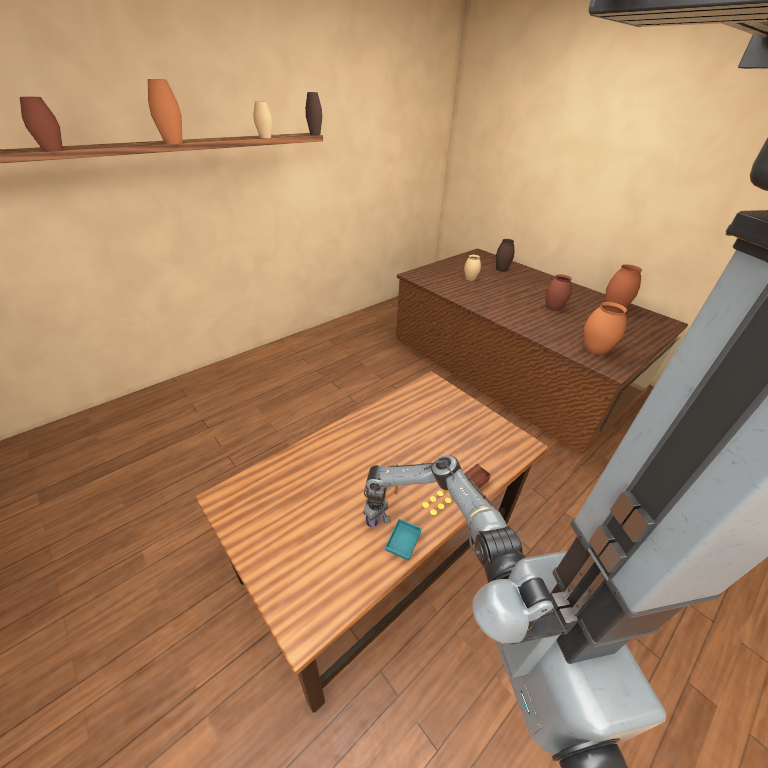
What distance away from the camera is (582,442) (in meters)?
3.021

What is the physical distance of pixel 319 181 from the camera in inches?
147.43

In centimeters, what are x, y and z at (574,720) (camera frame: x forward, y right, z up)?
(70.7, 34.7, -61.3)

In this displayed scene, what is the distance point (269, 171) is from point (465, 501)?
11.066 ft

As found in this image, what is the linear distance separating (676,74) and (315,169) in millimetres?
2949

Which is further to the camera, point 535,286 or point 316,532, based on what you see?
point 535,286

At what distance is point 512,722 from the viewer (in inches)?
71.51

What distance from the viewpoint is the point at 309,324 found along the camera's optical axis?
14.855 ft

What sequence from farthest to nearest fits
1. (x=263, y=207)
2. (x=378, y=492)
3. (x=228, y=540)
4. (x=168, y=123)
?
(x=263, y=207)
(x=168, y=123)
(x=228, y=540)
(x=378, y=492)

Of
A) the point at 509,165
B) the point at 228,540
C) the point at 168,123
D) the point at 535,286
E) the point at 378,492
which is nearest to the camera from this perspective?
the point at 378,492

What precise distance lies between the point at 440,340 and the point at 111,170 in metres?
2.884

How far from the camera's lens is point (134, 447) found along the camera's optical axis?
3.046m

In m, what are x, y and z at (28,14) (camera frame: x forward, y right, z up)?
(2.148, -1.967, 2.045)

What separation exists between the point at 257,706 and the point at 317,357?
2891 millimetres

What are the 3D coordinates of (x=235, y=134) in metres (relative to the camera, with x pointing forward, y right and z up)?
(3.087, -1.181, 1.985)

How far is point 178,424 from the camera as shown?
325.7 centimetres

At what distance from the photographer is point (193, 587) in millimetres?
2241

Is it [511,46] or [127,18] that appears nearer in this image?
[127,18]

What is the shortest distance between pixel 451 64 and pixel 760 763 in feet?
18.524

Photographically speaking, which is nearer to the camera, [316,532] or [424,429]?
[316,532]

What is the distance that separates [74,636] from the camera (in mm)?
2030

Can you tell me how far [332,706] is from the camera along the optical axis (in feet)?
6.038

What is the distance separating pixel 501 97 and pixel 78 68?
3555mm
